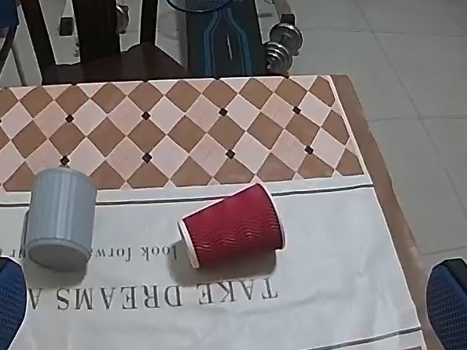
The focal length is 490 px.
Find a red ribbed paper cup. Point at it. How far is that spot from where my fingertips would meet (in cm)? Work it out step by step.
Where the fingertips would meet: at (229, 257), depth ≈ 12.9 cm
Red ribbed paper cup: at (239, 226), depth ≈ 54.4 cm
Forward = object depth − fingertip depth = 54.4 − 12.9 = 41.5 cm
Right of the fingertips ≈ 1.5 cm
Down from the fingertips ≈ 8.1 cm
Distance = √(forward² + right² + down²) = √(41.5² + 1.5² + 8.1²) = 42.3 cm
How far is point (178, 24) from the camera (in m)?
1.948
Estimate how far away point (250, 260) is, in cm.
58.9
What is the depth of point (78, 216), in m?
0.538
